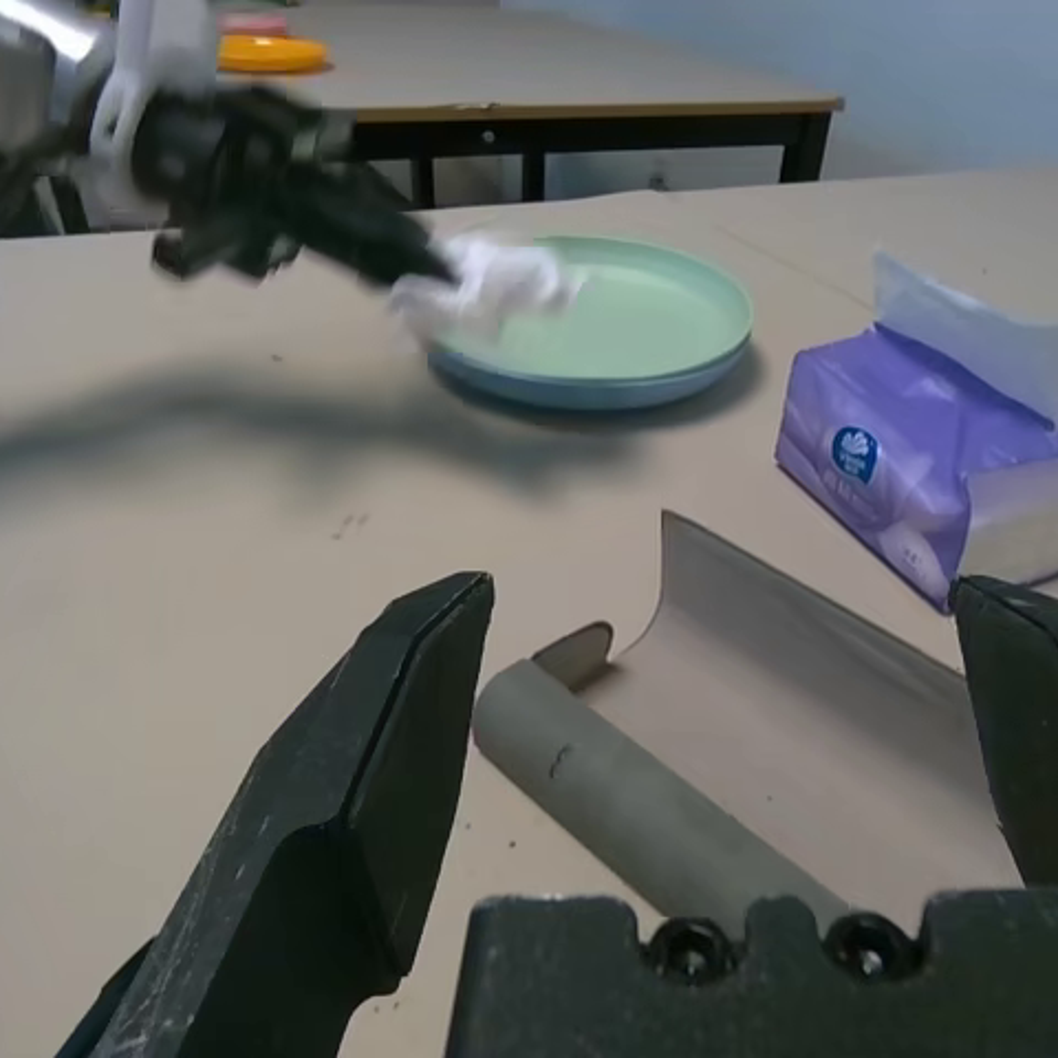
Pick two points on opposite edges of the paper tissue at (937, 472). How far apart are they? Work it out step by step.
Real size ~ 10.6 cm
Edge pixels: (876, 552), (1052, 326)
Size in pixels = sqrt((1052 - 876)**2 + (552 - 326)**2) = 286 px
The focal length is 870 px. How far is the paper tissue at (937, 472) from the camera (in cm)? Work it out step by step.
Depth = focal length * real size / size in pixels = 870 * 10.6 / 286 = 32.2 cm
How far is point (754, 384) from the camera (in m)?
0.481
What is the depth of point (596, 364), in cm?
45.8
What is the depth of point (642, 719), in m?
0.268
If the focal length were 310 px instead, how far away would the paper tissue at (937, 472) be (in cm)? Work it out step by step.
Depth = focal length * real size / size in pixels = 310 * 10.6 / 286 = 11.5 cm
